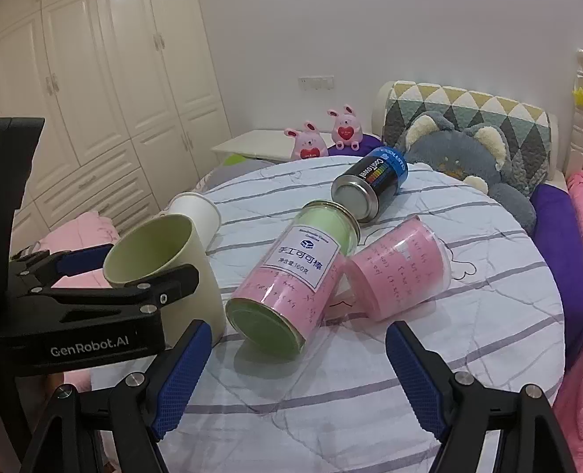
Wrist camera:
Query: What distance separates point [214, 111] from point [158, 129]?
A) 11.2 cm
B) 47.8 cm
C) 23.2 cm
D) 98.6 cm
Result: B
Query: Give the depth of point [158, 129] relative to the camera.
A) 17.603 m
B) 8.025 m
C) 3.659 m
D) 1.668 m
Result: D
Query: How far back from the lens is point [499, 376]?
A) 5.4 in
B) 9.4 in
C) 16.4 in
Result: A
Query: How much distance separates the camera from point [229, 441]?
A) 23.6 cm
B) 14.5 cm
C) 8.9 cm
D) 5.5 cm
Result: B
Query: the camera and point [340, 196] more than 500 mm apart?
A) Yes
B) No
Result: B
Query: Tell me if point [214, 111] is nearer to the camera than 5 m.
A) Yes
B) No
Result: A
